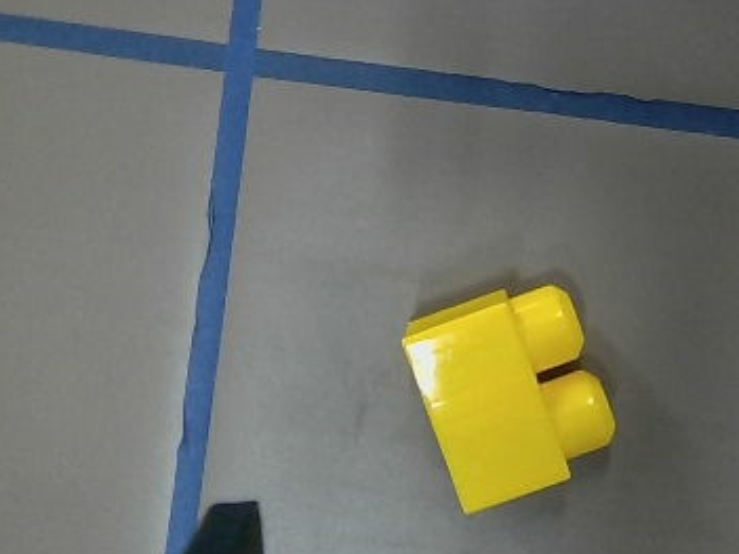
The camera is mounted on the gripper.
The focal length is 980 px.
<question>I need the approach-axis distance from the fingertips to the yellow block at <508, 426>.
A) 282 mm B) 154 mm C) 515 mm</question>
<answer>B</answer>
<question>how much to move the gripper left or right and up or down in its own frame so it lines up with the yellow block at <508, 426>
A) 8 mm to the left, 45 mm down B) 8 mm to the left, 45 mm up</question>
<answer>A</answer>
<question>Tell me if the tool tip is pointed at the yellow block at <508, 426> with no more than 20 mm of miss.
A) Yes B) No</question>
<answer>B</answer>
